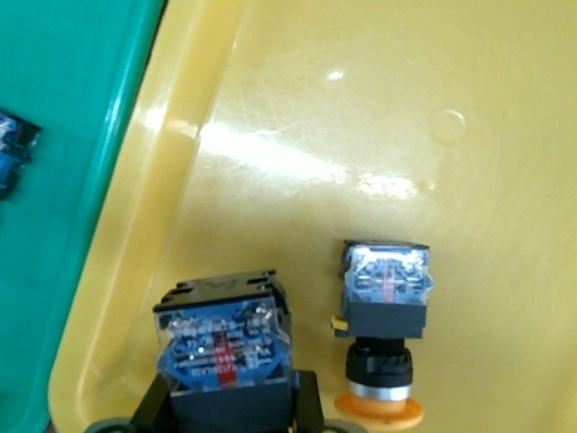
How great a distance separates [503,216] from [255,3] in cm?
15.3

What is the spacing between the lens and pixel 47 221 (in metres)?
0.230

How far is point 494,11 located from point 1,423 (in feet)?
0.974

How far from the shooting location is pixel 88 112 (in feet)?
0.747

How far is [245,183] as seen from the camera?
0.754 feet

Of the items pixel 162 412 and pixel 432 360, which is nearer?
pixel 162 412

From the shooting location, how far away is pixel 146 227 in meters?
0.214

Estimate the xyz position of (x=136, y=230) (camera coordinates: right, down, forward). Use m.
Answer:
(-0.066, 0.006, 0.208)

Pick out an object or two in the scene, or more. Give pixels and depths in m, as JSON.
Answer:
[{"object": "yellow-capped button", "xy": [226, 362], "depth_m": 0.137}]

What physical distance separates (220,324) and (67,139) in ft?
0.463

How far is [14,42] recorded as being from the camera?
0.226 meters

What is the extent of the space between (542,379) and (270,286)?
16.4 cm

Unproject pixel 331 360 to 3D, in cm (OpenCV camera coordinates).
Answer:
(2.1, 7.0, 23.5)

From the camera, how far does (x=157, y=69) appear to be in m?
0.200

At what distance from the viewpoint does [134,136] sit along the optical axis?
0.201 meters

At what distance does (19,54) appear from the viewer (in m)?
0.226

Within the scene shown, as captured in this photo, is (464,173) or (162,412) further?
(464,173)

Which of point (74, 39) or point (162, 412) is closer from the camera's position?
point (162, 412)
